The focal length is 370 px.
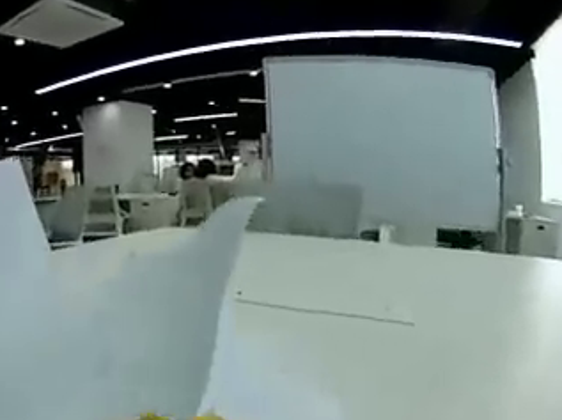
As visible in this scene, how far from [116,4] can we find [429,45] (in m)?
3.795

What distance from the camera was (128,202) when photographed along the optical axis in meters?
3.675

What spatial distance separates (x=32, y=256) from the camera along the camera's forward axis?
0.922 ft

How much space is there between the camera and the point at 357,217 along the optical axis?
1095 millimetres

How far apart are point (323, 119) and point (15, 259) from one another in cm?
116.2

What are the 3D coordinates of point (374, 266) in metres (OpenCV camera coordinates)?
(0.191, 0.107, 0.726)

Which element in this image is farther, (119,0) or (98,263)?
(119,0)

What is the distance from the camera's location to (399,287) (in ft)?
1.875

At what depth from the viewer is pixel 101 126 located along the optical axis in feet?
15.379

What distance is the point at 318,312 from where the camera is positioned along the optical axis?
450mm

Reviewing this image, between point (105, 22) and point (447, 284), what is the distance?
356.7 centimetres

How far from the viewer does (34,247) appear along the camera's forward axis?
287 millimetres

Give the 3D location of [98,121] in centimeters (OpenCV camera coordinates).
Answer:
(-247.2, -130.9, 468.1)

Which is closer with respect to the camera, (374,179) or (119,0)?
(374,179)

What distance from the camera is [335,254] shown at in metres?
0.852

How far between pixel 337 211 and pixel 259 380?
88.2 cm

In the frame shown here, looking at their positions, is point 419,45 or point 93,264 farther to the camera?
point 419,45

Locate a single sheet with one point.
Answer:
[176, 318]
